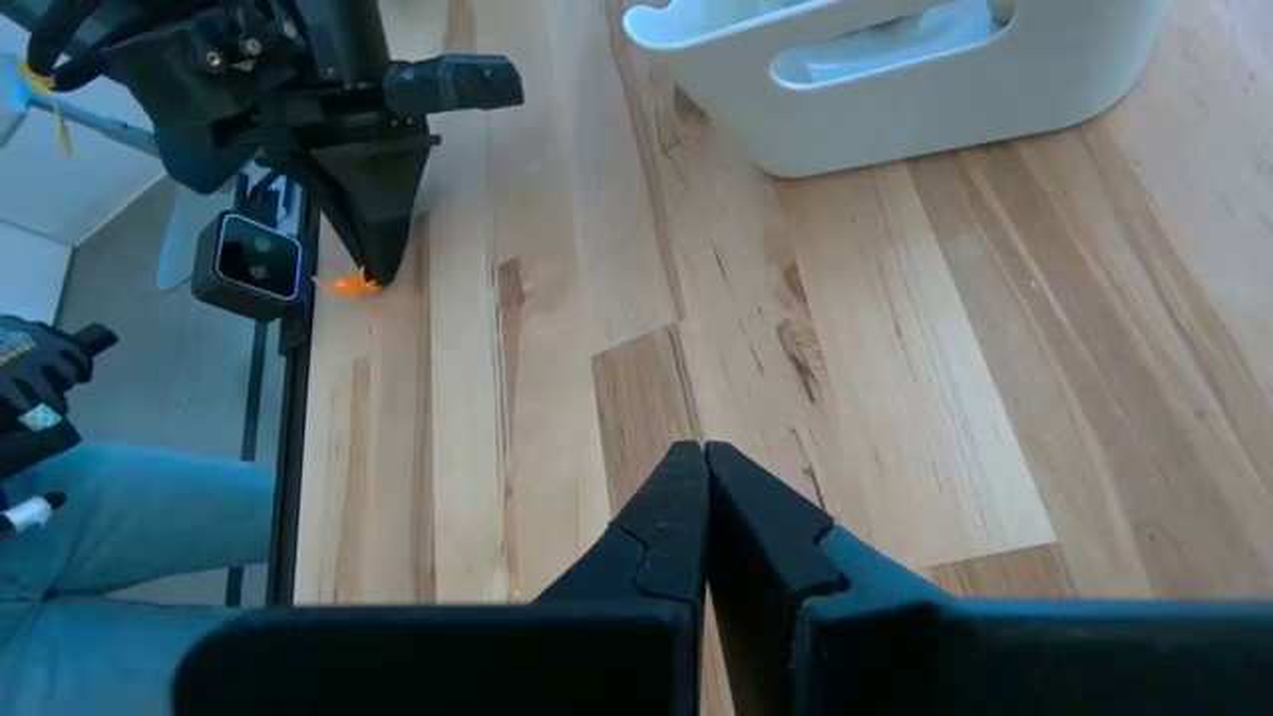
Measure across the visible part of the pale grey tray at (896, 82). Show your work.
Physical span ≈ 12.5 cm
Edge pixels: (683, 88), (1128, 88)
Span in pixels = 1128 - 683 = 445 px
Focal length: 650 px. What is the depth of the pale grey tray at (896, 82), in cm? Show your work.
Distance from the camera = focal length * physical span / span in pixels = 650 * 12.5 / 445 = 18.3 cm
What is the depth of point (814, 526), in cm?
7.4
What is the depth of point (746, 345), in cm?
22.6
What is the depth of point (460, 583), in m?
0.259
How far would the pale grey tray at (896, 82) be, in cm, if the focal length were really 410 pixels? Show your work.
Distance from the camera = focal length * physical span / span in pixels = 410 * 12.5 / 445 = 11.5 cm
